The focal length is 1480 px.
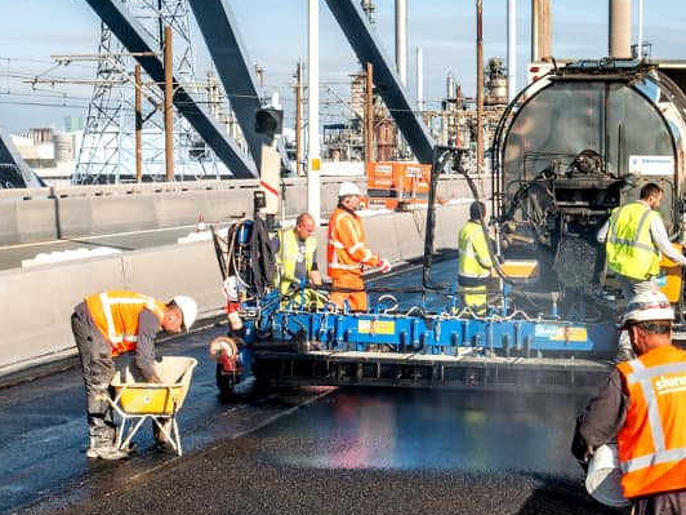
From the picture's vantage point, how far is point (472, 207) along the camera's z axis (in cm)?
1404

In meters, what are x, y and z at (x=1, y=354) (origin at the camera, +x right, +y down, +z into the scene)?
(-3.47, 0.98, 15.00)

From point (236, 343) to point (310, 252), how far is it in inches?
86.8

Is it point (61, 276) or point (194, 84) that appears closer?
point (61, 276)

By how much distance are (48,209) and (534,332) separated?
2325 centimetres

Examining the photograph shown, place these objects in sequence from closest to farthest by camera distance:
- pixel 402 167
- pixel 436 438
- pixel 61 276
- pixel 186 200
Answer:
pixel 436 438
pixel 61 276
pixel 186 200
pixel 402 167

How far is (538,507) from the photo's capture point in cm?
934

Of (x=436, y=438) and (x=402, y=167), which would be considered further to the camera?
(x=402, y=167)

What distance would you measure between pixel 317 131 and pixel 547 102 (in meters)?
13.9

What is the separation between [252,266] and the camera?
14433 mm

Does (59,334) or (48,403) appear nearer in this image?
(48,403)

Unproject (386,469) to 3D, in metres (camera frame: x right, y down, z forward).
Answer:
(0.30, 1.48, 10.41)

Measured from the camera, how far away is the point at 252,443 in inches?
447

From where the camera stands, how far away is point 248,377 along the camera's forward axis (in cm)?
1427

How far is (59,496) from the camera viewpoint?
9568 mm

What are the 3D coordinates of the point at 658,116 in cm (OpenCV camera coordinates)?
(306, -137, 1453)

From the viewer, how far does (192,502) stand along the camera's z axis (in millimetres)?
9400

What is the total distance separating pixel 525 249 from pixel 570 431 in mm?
3234

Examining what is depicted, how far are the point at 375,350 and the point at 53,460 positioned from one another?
353 centimetres

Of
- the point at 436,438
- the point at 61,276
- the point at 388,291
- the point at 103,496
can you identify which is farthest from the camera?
the point at 61,276

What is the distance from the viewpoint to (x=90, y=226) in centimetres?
3530

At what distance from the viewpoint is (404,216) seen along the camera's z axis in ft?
106

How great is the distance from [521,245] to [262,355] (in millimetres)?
3106
